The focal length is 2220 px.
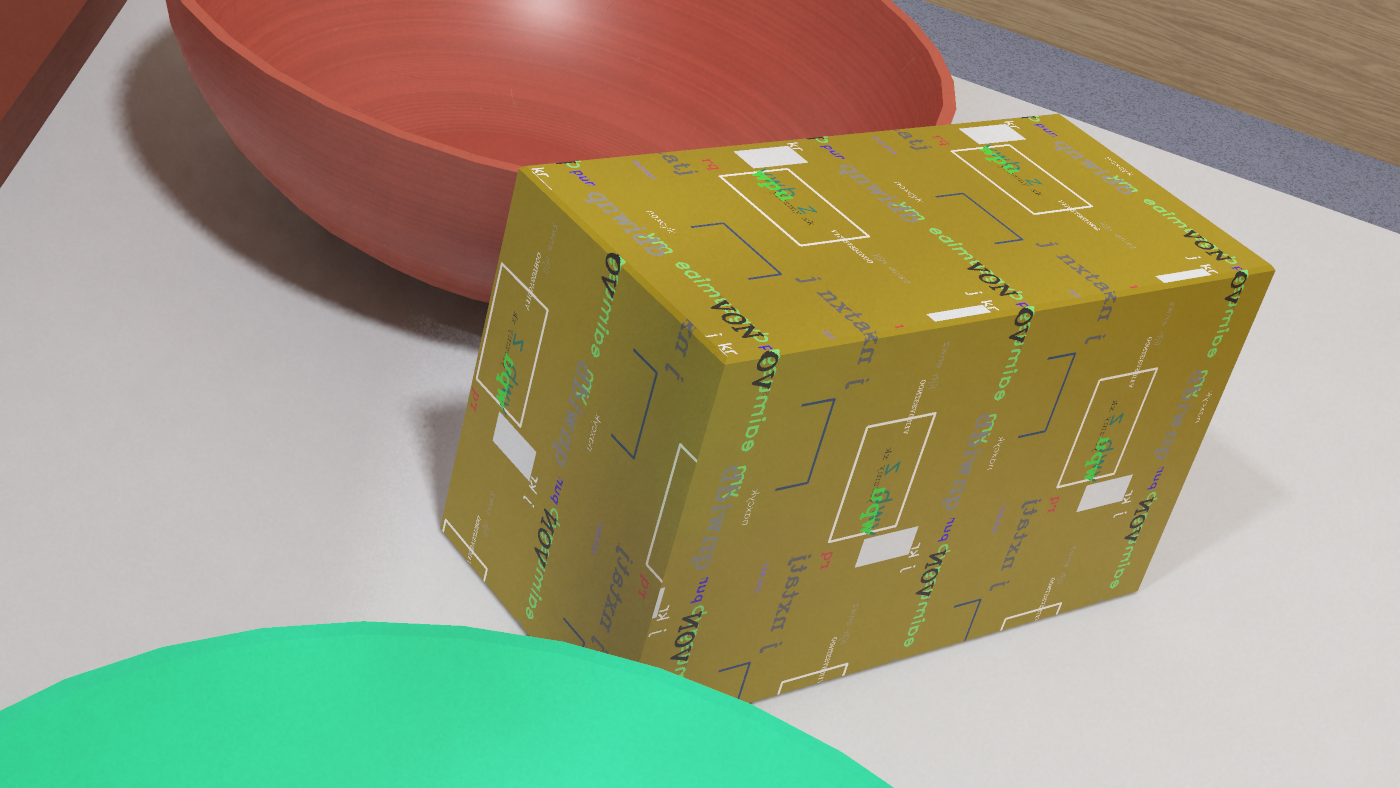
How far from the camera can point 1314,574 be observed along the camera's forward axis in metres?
0.467

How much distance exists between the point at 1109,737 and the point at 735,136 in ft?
0.656

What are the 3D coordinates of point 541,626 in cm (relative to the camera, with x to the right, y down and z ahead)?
(-2.7, 4.0, 38.3)

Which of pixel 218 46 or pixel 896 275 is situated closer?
pixel 896 275

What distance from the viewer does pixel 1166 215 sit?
41.3cm

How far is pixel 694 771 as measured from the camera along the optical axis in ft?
1.080

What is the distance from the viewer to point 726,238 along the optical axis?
36.3 centimetres

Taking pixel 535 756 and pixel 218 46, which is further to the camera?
pixel 218 46

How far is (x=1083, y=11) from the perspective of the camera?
2.830 metres

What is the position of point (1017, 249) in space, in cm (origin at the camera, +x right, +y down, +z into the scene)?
(5.5, -2.5, 38.5)

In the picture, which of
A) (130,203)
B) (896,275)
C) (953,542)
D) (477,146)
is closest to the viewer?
(896,275)

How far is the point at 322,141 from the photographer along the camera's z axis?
16.61 inches

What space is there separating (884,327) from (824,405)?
16 mm

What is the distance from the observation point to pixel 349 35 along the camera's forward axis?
53.5 centimetres

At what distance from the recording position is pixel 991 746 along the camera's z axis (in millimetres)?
393

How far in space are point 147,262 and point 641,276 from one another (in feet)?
0.514

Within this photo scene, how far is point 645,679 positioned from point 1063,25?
261.0 cm
